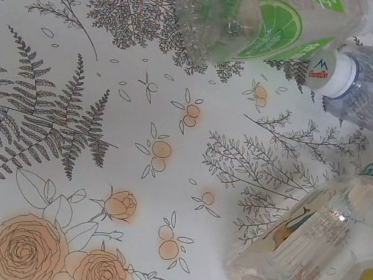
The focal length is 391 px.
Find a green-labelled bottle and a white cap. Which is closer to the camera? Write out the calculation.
Green-labelled bottle: pixel (271, 6), depth ≈ 23.3 cm
White cap: pixel (340, 75), depth ≈ 26.8 cm
Compare the depths: 23.3 < 26.8
Closer: green-labelled bottle
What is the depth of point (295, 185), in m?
0.279
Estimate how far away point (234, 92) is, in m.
0.279
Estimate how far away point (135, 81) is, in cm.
25.1
